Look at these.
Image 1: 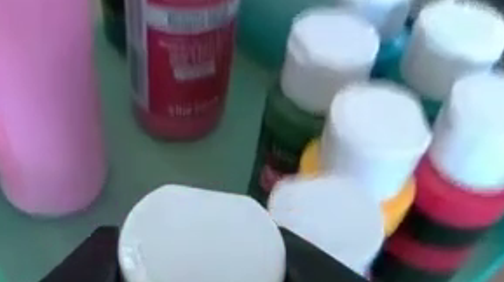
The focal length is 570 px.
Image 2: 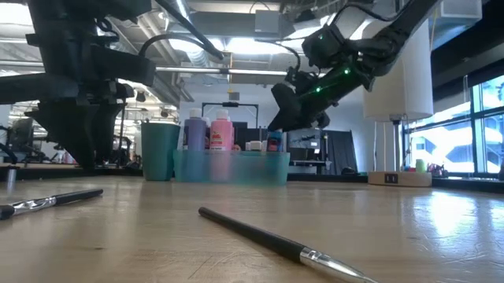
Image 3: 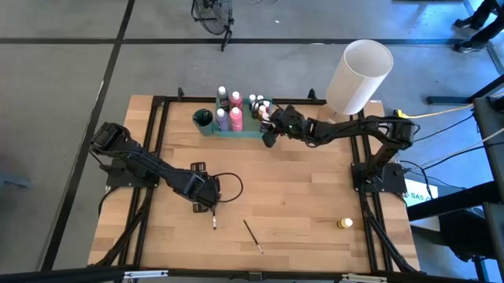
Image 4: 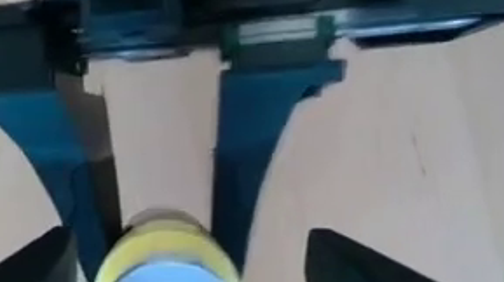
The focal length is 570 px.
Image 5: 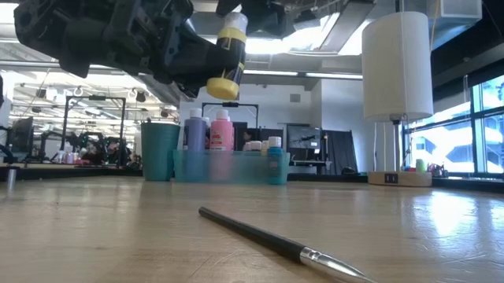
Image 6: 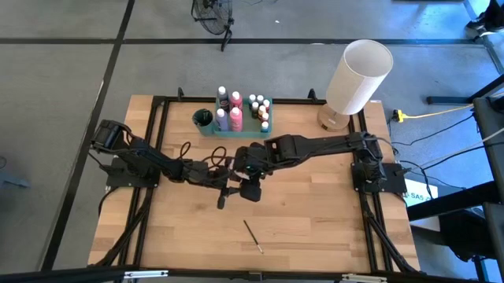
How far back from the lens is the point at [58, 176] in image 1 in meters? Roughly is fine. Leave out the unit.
0.22
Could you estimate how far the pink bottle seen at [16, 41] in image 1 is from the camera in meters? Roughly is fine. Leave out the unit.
0.16
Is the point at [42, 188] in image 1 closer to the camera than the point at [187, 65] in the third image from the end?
yes
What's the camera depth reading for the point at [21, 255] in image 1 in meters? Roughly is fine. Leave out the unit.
0.22
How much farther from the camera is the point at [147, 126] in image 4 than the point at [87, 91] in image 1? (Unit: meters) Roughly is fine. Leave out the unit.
0.12
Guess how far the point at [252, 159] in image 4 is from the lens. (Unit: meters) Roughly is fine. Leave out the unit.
0.14
